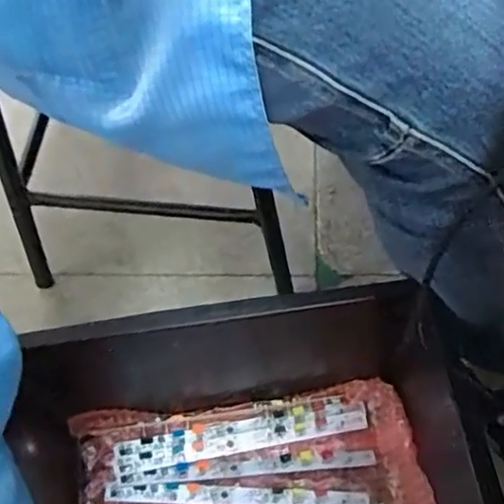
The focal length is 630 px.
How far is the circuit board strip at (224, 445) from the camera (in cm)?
72.3
